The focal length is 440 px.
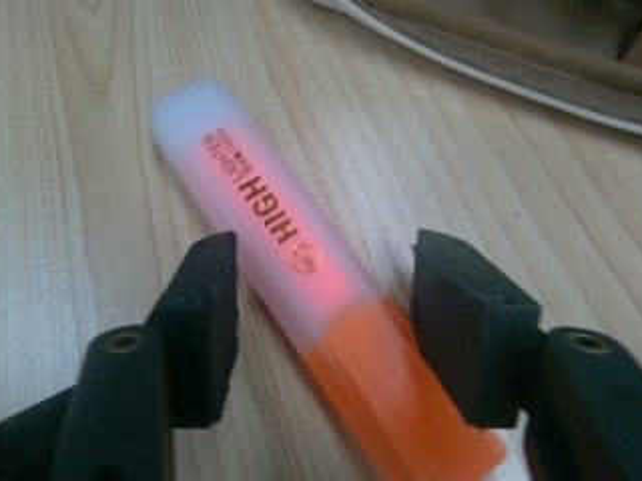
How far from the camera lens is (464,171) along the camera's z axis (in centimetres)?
12.8

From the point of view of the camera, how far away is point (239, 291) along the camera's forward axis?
4.40 inches

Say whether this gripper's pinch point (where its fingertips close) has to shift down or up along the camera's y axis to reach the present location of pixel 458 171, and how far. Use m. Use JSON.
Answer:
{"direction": "up", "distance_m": 0.028}

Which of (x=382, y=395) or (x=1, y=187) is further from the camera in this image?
(x=1, y=187)

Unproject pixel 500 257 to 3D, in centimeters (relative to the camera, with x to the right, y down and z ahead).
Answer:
(4.7, 0.4, 11.8)

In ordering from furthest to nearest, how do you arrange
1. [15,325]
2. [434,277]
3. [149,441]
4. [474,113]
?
1. [474,113]
2. [15,325]
3. [434,277]
4. [149,441]

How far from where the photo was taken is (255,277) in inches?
4.22

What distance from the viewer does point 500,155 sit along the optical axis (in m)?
0.131

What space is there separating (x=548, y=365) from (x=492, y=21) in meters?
0.116

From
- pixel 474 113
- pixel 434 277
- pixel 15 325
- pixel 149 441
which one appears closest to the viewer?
pixel 149 441

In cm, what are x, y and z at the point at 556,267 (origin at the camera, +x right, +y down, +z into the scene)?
(6.1, 0.7, 11.8)

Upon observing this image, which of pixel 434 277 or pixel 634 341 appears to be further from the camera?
pixel 634 341

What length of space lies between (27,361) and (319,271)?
0.251 feet

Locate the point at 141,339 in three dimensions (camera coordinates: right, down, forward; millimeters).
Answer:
(-28, 16, 66)

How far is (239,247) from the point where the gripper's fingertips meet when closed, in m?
0.022

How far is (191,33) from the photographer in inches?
5.80

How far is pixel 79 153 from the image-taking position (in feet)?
0.416

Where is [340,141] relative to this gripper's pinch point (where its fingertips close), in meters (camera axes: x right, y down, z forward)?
(0.005, -0.038, 0.018)

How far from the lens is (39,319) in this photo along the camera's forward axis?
0.107 meters

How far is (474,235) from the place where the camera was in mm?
120

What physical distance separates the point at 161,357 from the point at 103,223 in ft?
0.230

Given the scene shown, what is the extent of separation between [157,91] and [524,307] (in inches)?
4.85

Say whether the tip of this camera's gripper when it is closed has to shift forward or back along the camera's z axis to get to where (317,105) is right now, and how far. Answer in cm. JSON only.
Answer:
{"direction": "forward", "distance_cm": 2.4}

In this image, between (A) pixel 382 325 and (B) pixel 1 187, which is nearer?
(A) pixel 382 325

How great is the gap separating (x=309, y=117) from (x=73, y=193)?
0.074 m

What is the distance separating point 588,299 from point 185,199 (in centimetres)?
10.9

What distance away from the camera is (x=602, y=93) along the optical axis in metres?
0.131
